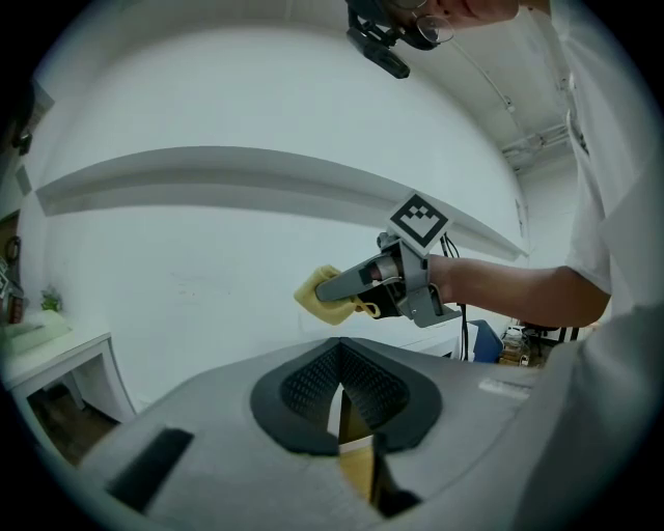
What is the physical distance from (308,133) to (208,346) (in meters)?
0.888

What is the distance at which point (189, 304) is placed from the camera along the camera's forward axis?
47.1cm

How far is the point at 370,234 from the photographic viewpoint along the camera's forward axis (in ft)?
2.269

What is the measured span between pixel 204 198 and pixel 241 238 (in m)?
0.237

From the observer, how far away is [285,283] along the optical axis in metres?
0.580

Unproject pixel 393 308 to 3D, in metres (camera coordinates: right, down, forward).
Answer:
(0.083, 0.063, 0.205)

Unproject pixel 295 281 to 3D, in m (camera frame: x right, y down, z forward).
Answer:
(-0.149, 0.069, 0.590)

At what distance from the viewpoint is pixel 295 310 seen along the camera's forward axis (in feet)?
1.913

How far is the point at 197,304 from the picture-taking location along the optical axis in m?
0.482

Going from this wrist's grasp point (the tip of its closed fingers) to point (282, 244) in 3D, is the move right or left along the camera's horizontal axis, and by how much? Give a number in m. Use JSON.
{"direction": "left", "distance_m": 0.204}

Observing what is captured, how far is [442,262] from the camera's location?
0.574ft

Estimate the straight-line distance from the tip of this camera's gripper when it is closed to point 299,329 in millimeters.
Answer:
534

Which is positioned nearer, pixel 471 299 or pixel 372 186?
pixel 471 299

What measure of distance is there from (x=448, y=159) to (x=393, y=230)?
102.4cm

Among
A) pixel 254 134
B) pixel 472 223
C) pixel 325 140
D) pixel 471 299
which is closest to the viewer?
pixel 471 299

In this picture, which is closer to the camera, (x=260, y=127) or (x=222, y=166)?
(x=260, y=127)

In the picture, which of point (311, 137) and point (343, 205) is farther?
point (343, 205)

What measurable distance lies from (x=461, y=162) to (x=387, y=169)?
29.25 inches

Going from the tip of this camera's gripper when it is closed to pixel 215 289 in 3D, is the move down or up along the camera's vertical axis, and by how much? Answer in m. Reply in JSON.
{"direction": "down", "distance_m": 0.046}

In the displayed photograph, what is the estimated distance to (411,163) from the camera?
60.2 cm

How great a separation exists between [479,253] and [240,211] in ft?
5.540

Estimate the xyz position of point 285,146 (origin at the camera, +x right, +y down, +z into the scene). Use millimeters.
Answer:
(-157, -381, 431)

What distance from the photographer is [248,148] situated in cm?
40.3

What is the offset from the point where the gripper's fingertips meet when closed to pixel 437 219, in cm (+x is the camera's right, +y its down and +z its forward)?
(11.0, -10.4, 4.8)

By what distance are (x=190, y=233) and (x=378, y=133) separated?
87.6cm

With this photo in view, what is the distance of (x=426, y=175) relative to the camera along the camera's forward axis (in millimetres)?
633

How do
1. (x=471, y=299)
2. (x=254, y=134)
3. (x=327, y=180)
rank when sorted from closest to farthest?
(x=471, y=299) < (x=254, y=134) < (x=327, y=180)
